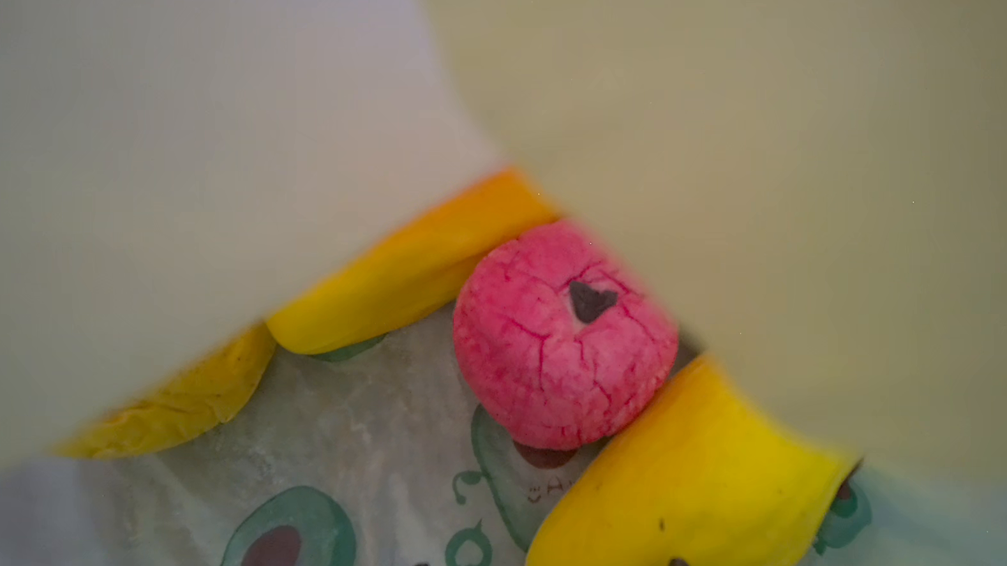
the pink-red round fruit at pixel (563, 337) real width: 61mm
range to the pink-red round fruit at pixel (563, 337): 116mm
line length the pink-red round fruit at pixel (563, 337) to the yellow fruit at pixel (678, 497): 47mm
